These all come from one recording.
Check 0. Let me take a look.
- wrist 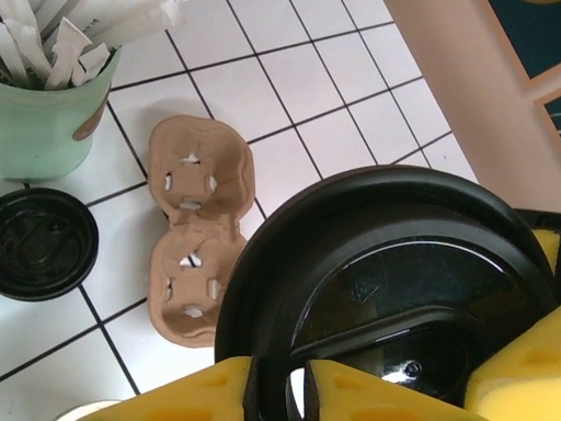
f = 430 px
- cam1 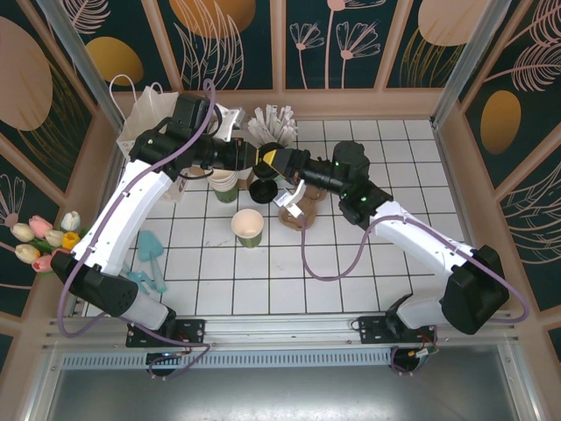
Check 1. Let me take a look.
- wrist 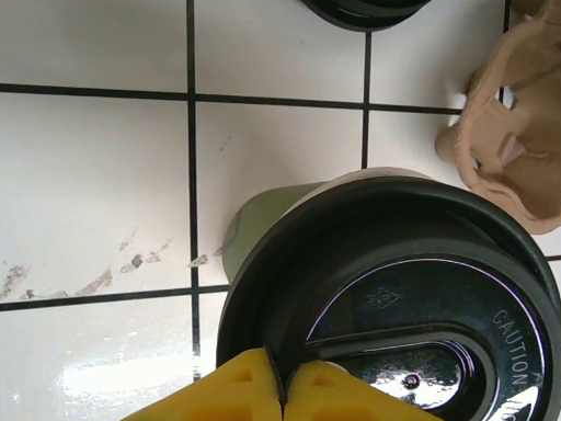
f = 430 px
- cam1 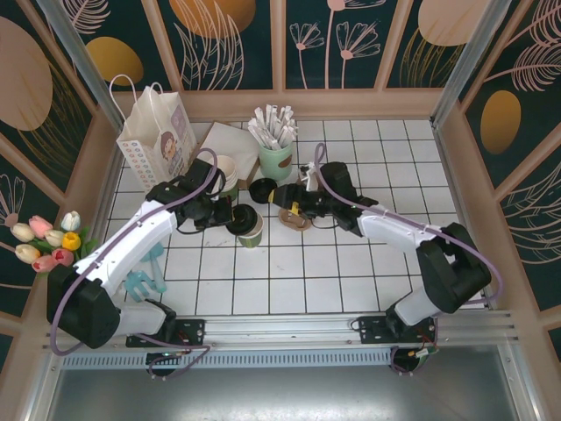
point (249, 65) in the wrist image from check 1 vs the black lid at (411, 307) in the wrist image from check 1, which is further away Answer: point (249, 65) in the wrist image from check 1
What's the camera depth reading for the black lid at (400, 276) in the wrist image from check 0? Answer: 10.0 cm
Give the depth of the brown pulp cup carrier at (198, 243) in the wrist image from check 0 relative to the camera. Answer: 41.0 cm
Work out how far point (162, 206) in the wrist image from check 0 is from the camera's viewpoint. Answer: 38.6 cm
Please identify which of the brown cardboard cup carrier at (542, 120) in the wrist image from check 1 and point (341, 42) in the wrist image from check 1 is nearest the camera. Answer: point (341, 42) in the wrist image from check 1
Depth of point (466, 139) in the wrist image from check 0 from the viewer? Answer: 75.5 cm
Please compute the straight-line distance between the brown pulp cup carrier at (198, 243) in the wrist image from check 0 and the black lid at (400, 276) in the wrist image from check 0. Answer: 32.8 cm
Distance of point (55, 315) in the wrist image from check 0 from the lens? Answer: 35.5 cm
